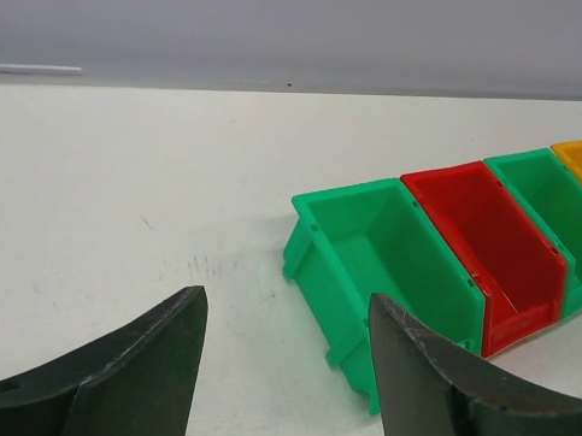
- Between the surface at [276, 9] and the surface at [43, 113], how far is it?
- 0.288 m
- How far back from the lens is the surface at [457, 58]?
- 0.739 m
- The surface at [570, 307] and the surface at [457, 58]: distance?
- 0.434 m
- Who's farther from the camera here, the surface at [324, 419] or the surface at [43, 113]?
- The surface at [43, 113]
